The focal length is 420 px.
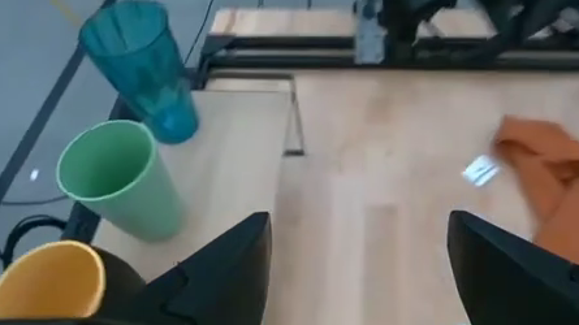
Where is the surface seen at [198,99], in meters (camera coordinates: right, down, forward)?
(-0.122, -0.086, 0.582)

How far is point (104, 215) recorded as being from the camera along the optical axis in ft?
1.288

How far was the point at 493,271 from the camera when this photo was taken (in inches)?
3.15

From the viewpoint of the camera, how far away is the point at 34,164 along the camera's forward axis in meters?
1.903

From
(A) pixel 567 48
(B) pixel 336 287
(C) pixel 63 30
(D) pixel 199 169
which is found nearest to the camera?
(D) pixel 199 169

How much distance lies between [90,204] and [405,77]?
1.916 feet

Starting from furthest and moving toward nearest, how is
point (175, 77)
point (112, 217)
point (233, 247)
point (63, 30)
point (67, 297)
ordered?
point (63, 30)
point (175, 77)
point (112, 217)
point (67, 297)
point (233, 247)

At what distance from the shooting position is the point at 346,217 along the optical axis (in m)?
0.616

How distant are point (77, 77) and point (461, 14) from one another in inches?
77.47

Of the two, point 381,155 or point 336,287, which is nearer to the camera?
point 336,287

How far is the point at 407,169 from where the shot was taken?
0.650m

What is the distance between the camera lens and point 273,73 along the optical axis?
804mm

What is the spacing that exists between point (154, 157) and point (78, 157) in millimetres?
76

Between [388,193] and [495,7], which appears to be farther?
[388,193]

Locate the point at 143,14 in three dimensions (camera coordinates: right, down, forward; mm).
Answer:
(-149, -152, 444)

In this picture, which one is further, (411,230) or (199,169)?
(411,230)

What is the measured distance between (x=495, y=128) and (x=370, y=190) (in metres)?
0.246

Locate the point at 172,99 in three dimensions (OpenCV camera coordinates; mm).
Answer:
(-131, -71, 487)

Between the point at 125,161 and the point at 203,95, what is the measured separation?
189mm

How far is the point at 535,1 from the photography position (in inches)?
16.19

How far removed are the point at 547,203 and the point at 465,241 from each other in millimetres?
591

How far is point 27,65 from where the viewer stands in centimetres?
231.1

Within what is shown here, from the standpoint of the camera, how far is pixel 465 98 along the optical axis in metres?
0.723
